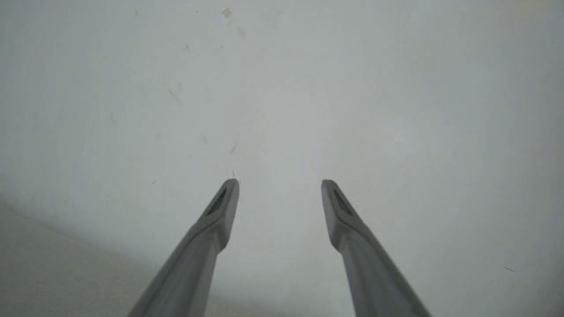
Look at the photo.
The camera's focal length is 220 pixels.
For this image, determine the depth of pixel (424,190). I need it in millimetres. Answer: That's 453 mm.
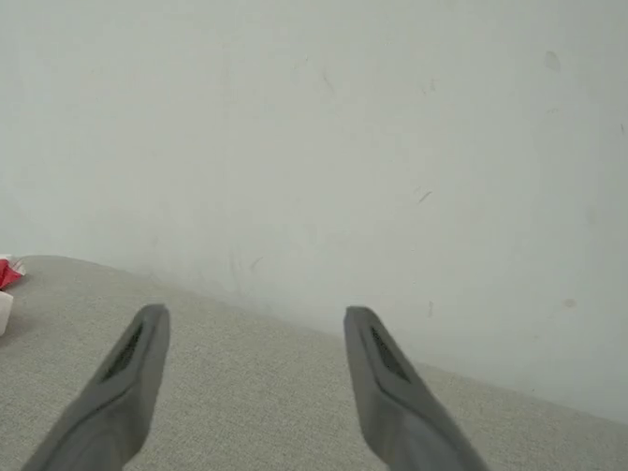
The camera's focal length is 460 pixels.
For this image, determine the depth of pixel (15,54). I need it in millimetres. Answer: That's 653 mm.
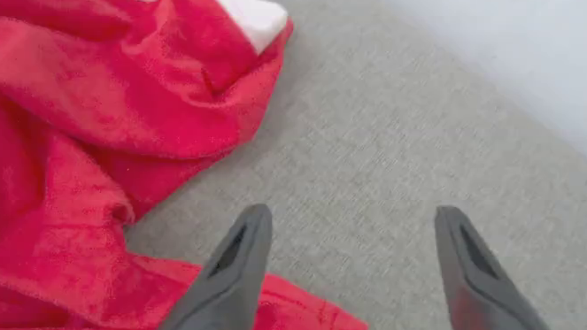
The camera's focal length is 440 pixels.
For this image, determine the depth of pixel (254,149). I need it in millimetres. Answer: That's 217 mm.
